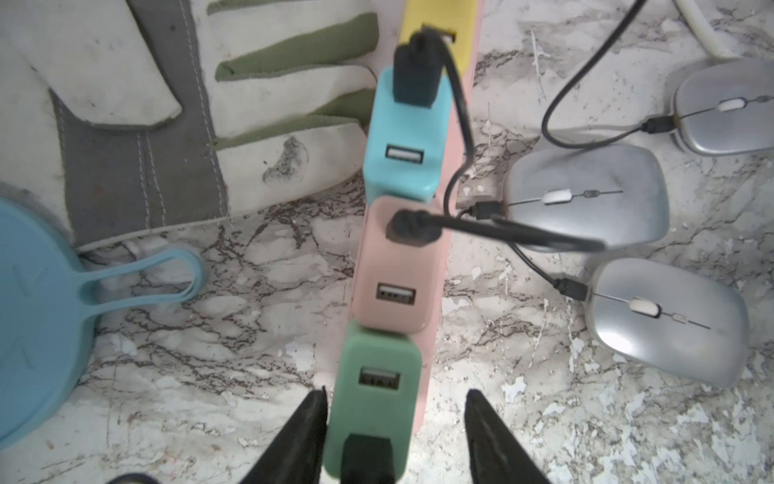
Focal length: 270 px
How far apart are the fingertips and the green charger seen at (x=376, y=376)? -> 0.7 in
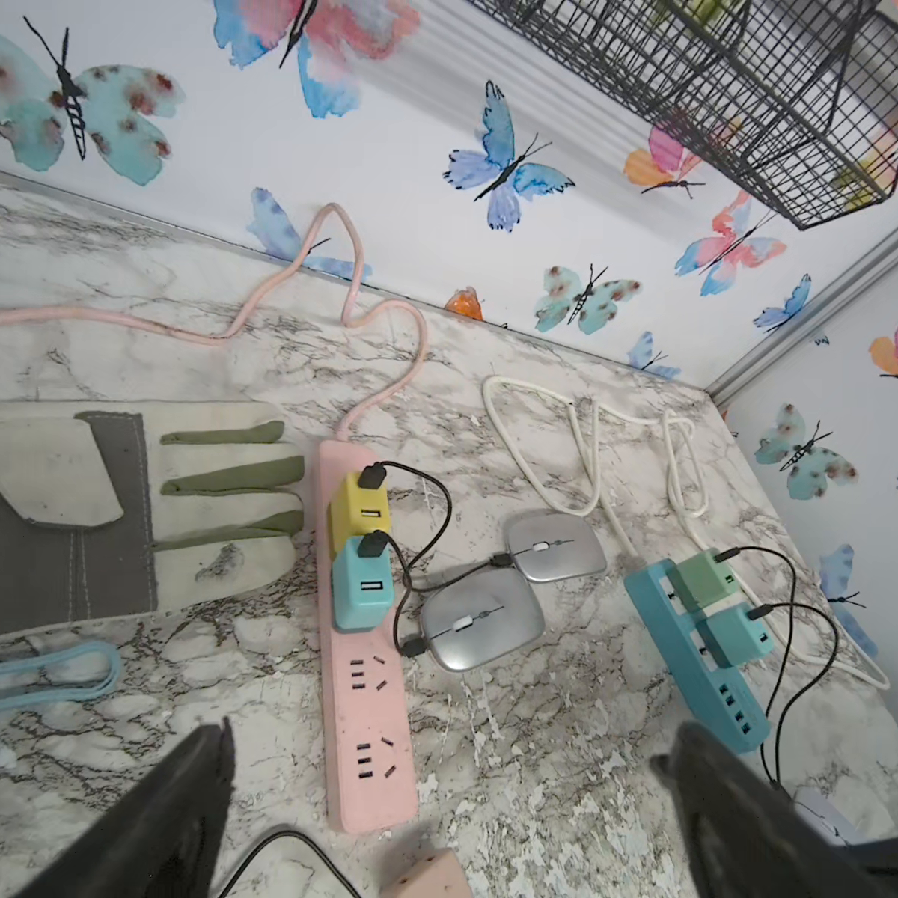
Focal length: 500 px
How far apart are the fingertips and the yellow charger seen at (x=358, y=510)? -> 8.3 in
